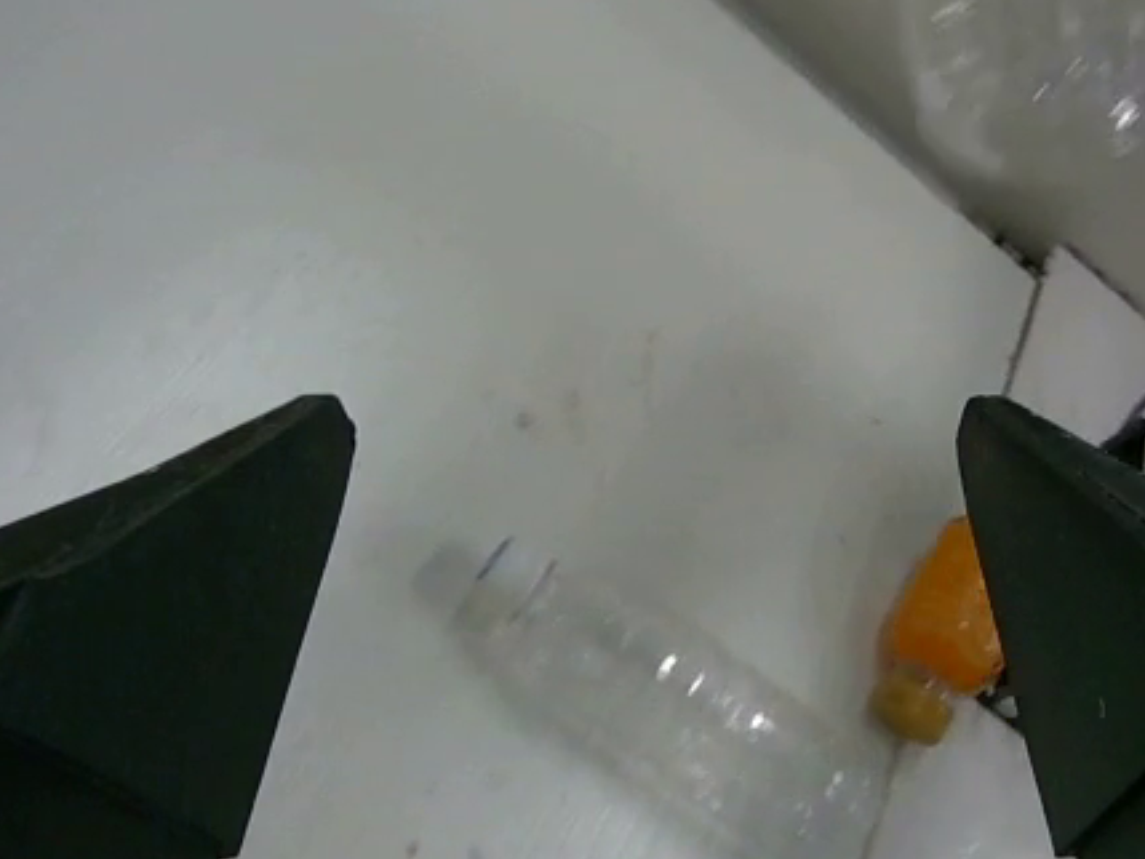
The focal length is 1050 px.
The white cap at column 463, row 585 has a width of 49 mm.
